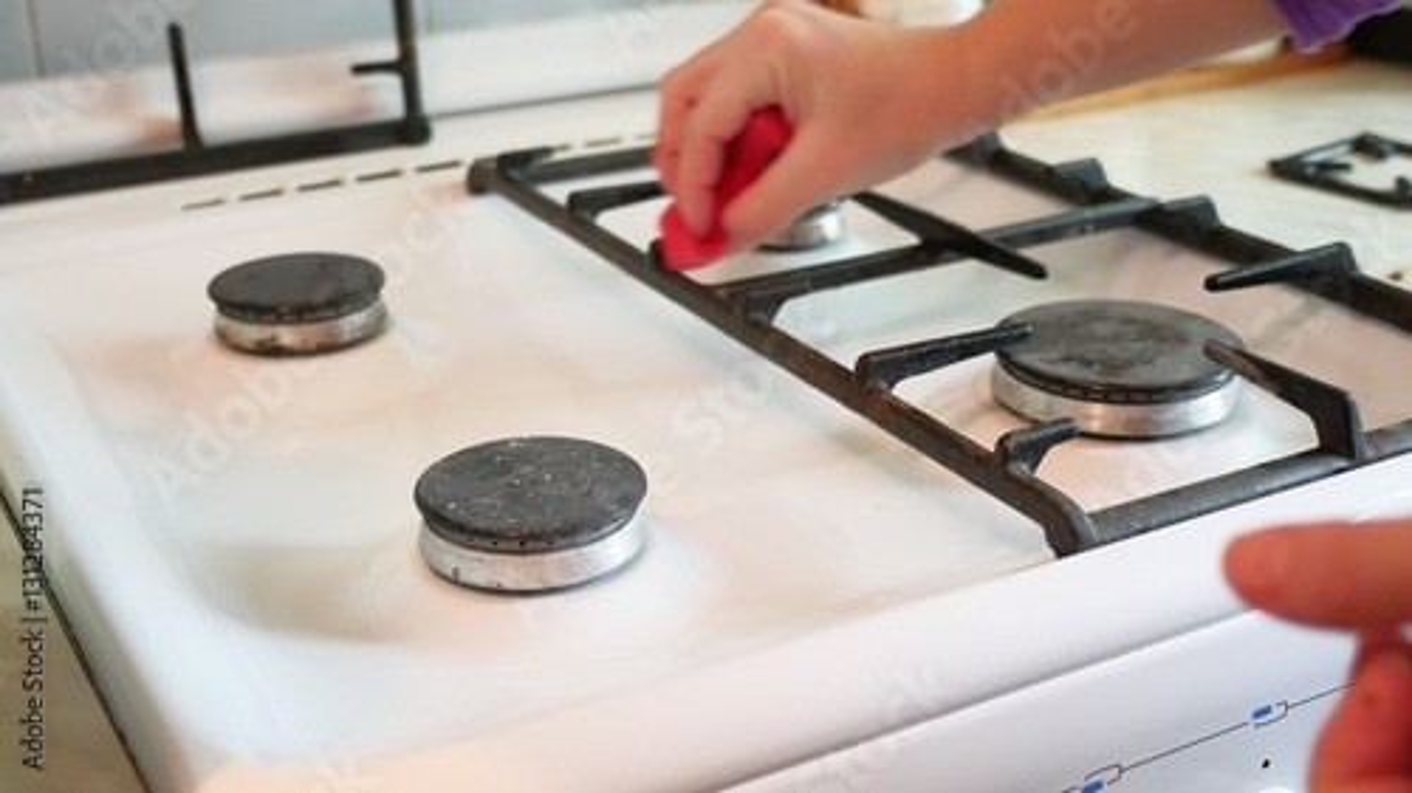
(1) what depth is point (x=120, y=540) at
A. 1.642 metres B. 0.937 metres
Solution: B
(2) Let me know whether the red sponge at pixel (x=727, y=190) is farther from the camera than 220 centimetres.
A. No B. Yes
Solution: A
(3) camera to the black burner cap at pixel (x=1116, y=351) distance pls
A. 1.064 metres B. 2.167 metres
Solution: A
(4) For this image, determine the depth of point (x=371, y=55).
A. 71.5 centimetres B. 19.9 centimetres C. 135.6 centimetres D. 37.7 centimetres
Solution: C
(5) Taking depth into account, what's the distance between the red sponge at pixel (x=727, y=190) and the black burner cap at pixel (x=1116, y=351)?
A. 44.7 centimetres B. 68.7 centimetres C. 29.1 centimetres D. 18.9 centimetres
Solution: D
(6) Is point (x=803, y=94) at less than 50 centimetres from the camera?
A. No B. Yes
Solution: A
